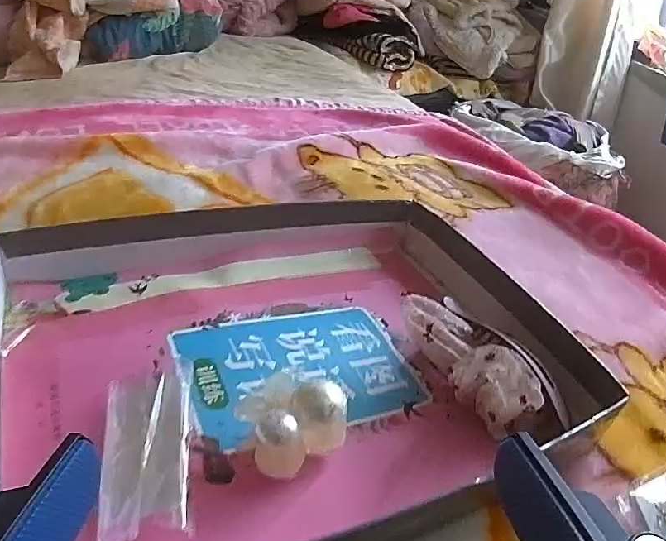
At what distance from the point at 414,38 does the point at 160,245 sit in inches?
58.85

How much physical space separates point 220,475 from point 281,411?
41 mm

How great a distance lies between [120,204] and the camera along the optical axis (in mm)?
386

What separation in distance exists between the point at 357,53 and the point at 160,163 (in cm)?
121.7

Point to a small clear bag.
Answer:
(142, 464)

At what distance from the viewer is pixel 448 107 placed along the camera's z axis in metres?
1.58

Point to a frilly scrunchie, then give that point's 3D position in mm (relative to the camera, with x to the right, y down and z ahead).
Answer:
(494, 377), at (72, 47, 216)

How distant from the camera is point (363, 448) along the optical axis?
22.6cm

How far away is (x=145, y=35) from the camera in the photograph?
985mm

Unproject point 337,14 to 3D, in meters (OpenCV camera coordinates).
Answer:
(0.028, -0.821, 1.491)

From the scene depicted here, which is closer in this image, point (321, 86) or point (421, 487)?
point (421, 487)

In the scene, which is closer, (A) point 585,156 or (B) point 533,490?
(B) point 533,490

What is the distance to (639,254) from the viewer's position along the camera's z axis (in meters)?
0.46

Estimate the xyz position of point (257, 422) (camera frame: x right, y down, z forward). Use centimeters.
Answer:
(-2.9, 6.0, 19.4)

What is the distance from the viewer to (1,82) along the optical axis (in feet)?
2.56

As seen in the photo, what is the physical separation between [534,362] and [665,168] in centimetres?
162.3

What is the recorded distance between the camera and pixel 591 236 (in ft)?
1.60

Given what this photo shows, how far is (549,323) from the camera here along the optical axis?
28.6 cm

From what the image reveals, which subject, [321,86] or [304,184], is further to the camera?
[321,86]
